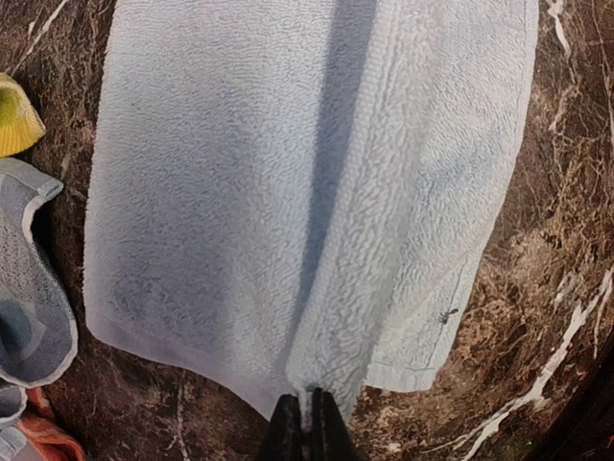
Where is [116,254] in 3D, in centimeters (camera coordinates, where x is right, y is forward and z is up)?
(-8.2, 13.3, -1.0)

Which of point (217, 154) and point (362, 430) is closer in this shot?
point (217, 154)

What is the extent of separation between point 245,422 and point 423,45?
192mm

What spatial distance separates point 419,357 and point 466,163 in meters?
0.08

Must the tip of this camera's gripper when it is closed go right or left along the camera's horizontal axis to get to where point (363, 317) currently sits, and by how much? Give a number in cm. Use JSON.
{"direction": "right", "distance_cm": 1.7}

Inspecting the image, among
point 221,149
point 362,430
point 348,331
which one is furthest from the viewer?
point 362,430

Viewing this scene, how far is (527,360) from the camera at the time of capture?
0.12 meters

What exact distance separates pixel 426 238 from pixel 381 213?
27mm

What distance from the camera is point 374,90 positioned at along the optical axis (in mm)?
98

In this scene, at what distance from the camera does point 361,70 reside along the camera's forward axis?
4.05 inches

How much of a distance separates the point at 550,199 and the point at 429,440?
0.13 metres

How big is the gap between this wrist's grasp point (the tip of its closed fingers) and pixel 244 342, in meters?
0.04

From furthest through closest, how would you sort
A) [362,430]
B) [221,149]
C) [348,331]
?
[362,430] > [221,149] > [348,331]

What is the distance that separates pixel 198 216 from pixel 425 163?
88 mm

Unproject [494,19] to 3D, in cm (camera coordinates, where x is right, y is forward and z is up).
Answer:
(7.3, 9.0, 7.9)

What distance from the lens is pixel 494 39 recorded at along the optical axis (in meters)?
0.09

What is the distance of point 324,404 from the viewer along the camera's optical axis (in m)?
0.08

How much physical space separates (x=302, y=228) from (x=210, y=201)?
37 millimetres

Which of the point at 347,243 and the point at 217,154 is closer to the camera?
the point at 347,243

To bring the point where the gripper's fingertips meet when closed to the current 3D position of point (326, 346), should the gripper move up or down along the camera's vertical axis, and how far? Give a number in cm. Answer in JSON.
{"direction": "up", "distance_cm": 1.9}

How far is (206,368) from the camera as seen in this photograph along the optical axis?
136 mm

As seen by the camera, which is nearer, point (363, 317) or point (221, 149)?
point (363, 317)

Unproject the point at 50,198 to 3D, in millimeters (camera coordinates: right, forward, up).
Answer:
(-128, 136, 17)

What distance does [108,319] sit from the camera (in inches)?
5.50

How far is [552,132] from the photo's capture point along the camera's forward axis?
0.319ft

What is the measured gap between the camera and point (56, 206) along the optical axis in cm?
14.9

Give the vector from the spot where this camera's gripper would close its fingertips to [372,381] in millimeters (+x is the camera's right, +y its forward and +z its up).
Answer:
(30, 41, -12)
